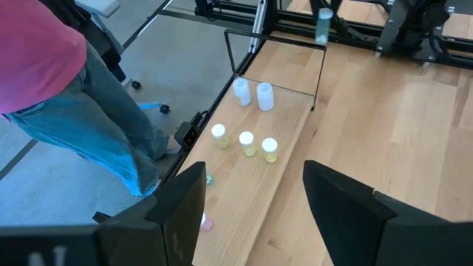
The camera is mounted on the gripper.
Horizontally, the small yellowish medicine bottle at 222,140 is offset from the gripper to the left.
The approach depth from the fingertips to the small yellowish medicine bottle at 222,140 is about 34 centimetres.
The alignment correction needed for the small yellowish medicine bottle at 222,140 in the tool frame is 4 centimetres to the left and 13 centimetres down.
